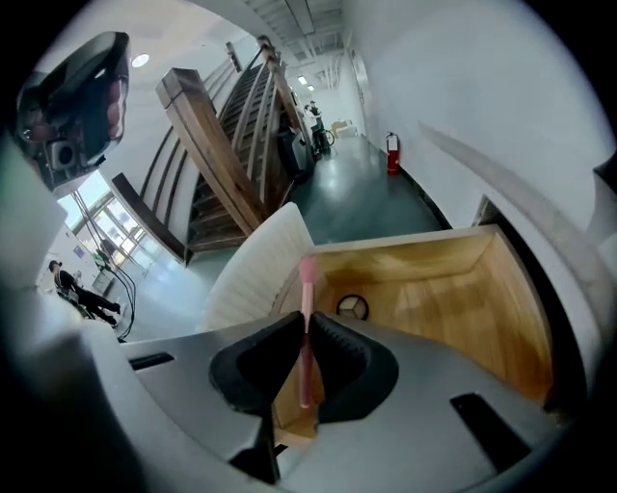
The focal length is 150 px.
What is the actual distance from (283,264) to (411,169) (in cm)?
155.1

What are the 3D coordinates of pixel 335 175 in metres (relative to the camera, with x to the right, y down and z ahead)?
(0.386, -0.919, 1.864)

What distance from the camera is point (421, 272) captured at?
0.194 metres

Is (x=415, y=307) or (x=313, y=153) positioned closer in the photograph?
(x=415, y=307)

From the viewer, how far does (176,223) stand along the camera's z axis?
1.421m

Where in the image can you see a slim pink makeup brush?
(308, 275)

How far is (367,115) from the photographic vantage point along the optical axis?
2.076m

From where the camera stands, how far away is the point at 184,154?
1471 mm

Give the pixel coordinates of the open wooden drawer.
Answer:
[454, 290]

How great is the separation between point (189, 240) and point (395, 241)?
2133 millimetres

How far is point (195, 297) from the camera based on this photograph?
111.6 cm

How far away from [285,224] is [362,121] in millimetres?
3899

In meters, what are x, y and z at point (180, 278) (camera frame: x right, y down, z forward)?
(-1.486, 0.423, 1.355)

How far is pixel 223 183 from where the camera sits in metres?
0.669

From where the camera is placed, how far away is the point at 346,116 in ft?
10.165

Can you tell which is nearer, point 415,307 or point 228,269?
point 228,269

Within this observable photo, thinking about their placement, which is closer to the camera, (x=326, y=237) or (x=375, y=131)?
(x=326, y=237)

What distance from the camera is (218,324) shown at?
9.4cm

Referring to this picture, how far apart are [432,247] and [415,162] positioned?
1.358 metres
